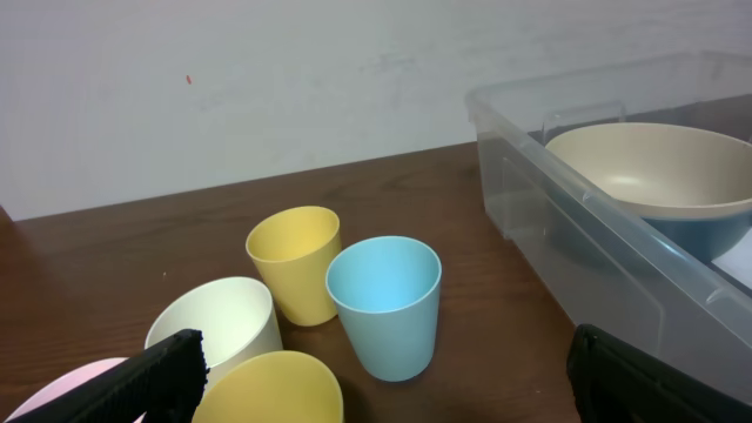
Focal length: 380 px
[request] What direction, left or right, puts the gripper in line with the container near column 552, row 201? Return JSON.
[reply] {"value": "right"}
[request] How far forward of the tool tip is the container near column 552, row 201, along the tool axis in inches? Round it. Return JSON.
[reply] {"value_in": 7}
